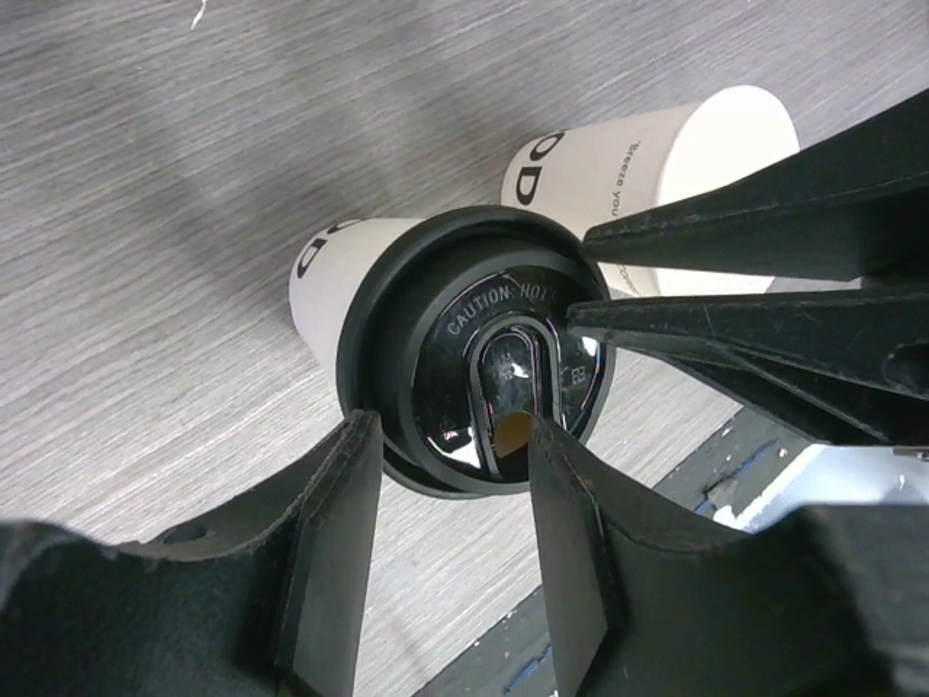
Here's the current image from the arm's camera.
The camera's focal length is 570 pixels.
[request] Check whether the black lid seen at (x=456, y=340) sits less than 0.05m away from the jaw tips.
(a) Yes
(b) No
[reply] a
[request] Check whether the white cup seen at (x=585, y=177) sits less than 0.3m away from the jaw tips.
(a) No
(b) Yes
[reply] b
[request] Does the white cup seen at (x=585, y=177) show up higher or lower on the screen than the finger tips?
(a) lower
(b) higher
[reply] b
